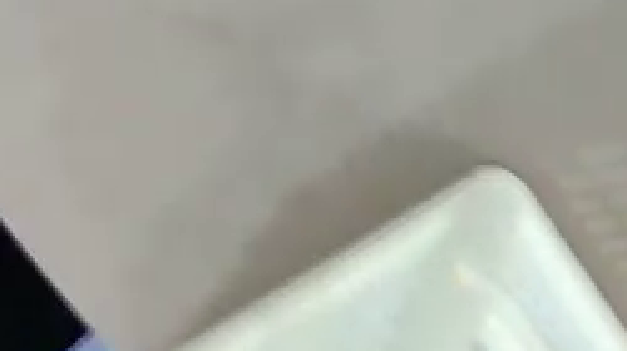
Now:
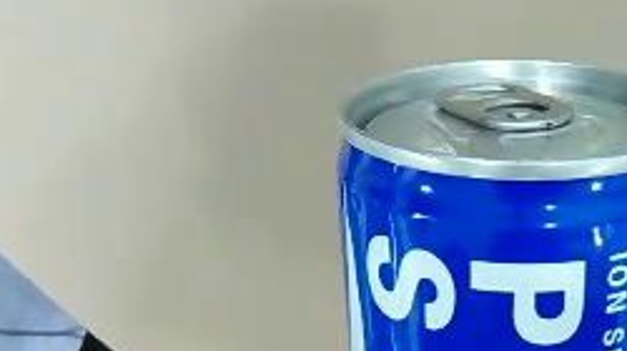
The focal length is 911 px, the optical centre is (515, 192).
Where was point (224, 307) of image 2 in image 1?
out of view
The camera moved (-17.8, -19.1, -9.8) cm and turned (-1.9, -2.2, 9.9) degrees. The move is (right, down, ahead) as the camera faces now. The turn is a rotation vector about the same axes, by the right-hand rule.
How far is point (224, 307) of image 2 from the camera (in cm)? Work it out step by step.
In image 1: out of view, so can't triangulate
Estimated depth: about 47.5 cm
